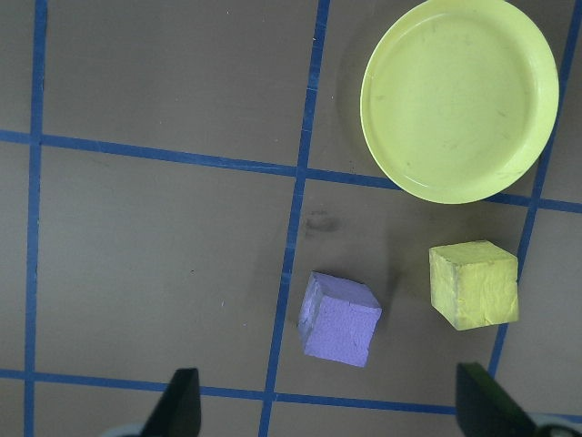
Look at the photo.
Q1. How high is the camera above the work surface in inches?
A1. Roughly 15.7 inches

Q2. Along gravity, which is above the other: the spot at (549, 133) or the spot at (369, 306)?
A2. The spot at (369, 306)

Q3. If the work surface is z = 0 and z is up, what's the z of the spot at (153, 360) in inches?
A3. Roughly 0.0 inches

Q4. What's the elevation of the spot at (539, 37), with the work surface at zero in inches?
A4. Roughly 0.7 inches

